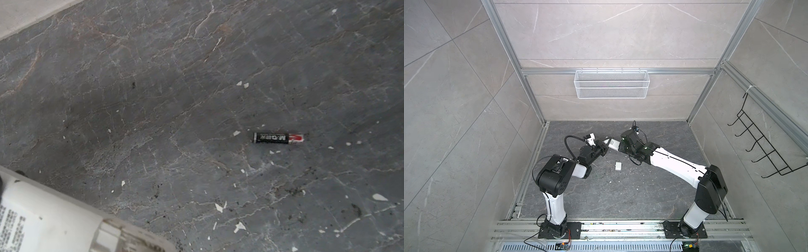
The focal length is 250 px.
(1) At what distance from the camera does the floor at pixel 327,45 appear? (in centimeters)
Solution: 30.4 cm
(2) Depth to the spot at 9,35, please. (in centimeters)
Solution: 40.0 cm
(3) Depth-wise, which is further back, the loose battery at pixel 277,138 or the printed label at pixel 12,240?
Solution: the loose battery
(4) camera to the remote at pixel 50,237 distance pls
(in centimeters)
Solution: 9.7 cm
(5) Looking at this photo, what's the depth of the spot at 264,102? (in centimeters)
Solution: 29.3 cm
(6) How far is the spot at 16,214 from where the picture was taken? (in centimeters)
Solution: 10.0 cm
(7) From where this photo was taken, how far away is the spot at 284,70? (in centimeters)
Solution: 30.2 cm
(8) Could you check if the spot at 195,152 is closer to the camera than 40 cm?
Solution: yes
